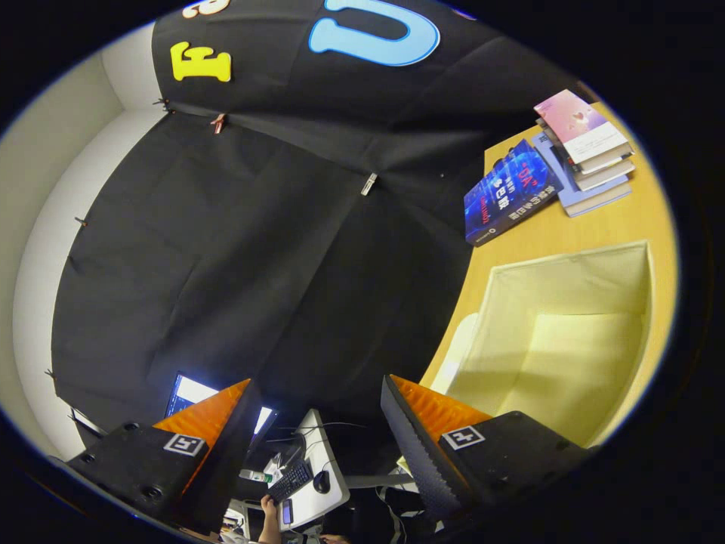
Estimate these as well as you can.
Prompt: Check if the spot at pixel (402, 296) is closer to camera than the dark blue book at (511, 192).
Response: No.

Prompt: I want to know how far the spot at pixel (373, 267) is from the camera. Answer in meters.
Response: 0.923 m.

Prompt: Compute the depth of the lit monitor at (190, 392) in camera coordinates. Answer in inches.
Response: 22.1 in.

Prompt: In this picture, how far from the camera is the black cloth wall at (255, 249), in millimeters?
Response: 800 mm.

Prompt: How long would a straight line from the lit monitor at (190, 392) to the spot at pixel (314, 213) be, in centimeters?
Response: 85.7 cm.

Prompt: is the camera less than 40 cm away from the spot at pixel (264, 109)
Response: No.

